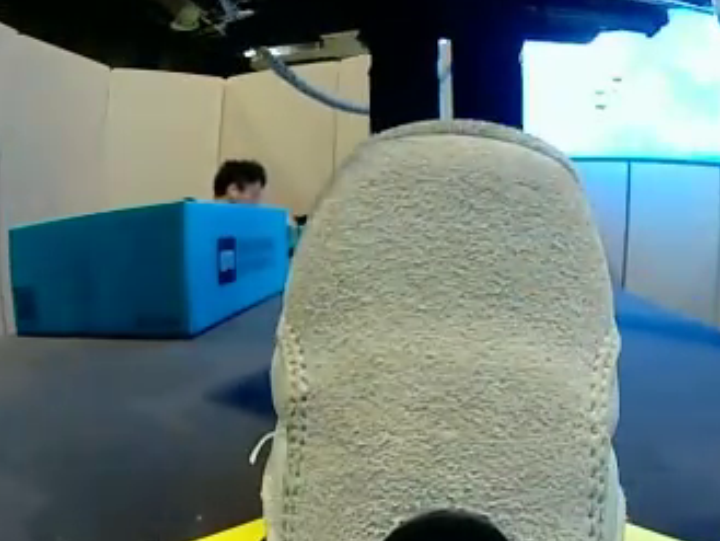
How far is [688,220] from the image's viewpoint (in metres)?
1.809

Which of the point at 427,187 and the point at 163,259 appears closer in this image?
the point at 427,187

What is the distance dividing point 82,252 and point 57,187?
6.669 feet

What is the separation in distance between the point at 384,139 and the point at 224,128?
3.040 metres

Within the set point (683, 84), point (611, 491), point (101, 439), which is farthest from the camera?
point (683, 84)

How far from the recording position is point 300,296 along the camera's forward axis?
9.9 centimetres

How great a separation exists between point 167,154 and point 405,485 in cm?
288.5

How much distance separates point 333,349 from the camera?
0.303ft

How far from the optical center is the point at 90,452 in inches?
8.30

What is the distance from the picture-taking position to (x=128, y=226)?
1.493 feet

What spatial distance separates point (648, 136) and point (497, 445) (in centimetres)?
181.0

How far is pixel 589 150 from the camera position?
1.655 metres

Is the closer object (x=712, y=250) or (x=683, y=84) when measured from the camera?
(x=683, y=84)

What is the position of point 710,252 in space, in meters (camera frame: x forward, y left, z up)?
(1.771, -1.659, 0.153)

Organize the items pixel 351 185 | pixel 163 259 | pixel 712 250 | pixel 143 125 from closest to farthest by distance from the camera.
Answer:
1. pixel 351 185
2. pixel 163 259
3. pixel 712 250
4. pixel 143 125

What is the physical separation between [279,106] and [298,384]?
2.859 metres

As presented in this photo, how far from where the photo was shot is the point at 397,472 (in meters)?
0.079

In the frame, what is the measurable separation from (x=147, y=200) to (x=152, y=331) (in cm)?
235.5

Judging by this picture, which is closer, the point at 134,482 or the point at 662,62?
the point at 134,482

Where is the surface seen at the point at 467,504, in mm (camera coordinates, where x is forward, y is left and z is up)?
(74, -19, -42)

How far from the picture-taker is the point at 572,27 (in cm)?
12.0

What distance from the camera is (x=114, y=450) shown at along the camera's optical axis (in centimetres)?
21.5

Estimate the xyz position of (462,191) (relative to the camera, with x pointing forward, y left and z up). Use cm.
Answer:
(9.6, -2.1, 1.7)
